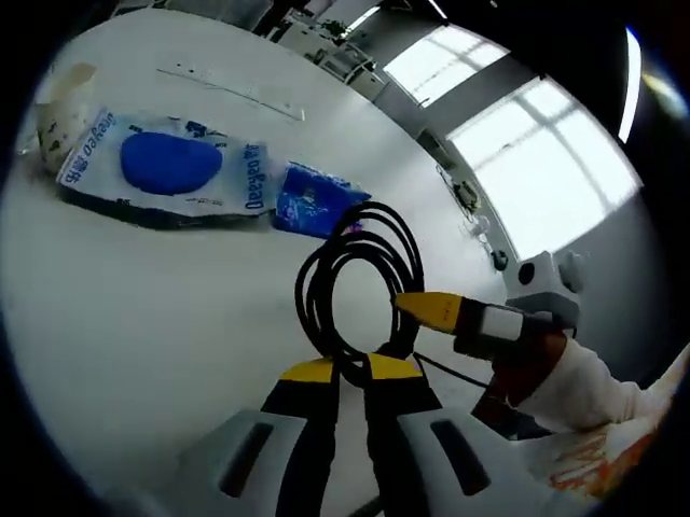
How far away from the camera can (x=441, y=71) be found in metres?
2.358

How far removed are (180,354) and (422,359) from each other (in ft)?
0.914

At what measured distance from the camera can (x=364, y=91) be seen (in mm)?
2605

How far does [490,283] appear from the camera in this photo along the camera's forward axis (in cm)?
86.9

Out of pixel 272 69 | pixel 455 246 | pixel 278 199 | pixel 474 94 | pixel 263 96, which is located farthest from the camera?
pixel 474 94

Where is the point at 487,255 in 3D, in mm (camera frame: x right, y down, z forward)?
(796, -1, 1166)

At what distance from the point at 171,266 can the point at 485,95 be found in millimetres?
3189

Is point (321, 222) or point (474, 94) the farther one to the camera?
point (474, 94)

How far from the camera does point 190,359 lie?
10.9cm

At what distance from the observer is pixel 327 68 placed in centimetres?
222.6

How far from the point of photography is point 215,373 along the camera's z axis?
0.117 metres

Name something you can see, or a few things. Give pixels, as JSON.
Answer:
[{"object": "white desk", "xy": [129, 322]}]

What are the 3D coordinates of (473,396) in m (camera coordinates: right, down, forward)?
(0.245, 0.283, 0.345)

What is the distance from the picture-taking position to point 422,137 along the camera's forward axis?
198.1 centimetres

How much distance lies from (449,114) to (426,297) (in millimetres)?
3010

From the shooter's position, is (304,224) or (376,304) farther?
(376,304)

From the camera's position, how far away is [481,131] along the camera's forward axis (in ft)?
6.620

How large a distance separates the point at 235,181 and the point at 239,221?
0.039m
